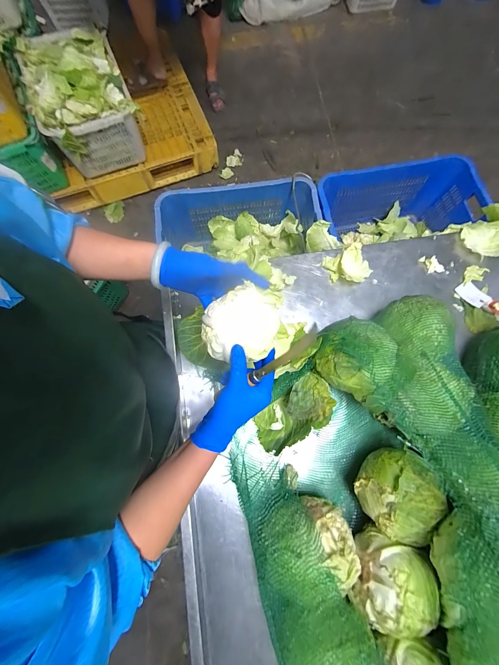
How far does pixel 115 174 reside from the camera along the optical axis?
145.5cm

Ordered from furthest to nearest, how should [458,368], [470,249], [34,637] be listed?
[470,249] > [458,368] > [34,637]

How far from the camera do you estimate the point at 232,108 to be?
177.4 cm

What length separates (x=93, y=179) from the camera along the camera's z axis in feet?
4.726

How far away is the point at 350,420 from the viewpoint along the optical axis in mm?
584

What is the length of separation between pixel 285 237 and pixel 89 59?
1.277 meters

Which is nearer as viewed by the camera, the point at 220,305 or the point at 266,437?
the point at 220,305

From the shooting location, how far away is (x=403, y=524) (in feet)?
1.398

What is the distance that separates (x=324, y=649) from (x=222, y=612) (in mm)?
222

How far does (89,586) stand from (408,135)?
8.646 feet

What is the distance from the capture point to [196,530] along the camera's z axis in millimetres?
533

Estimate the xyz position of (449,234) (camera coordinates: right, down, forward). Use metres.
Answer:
(0.539, -0.265, 0.705)

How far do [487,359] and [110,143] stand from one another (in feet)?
5.658

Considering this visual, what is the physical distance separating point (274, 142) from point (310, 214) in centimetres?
103.0

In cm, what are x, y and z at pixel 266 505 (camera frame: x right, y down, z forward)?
(2.9, 29.6, 44.6)

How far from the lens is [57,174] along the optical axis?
4.360ft

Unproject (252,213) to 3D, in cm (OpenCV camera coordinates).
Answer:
(1.4, -49.7, 109.0)

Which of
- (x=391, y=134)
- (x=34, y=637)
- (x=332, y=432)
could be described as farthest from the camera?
(x=391, y=134)

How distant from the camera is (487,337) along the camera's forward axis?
0.585 m

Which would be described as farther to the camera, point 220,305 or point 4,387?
point 220,305

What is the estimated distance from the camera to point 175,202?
0.993 metres

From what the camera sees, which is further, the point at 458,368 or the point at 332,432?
the point at 332,432

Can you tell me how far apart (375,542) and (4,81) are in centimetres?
213.9
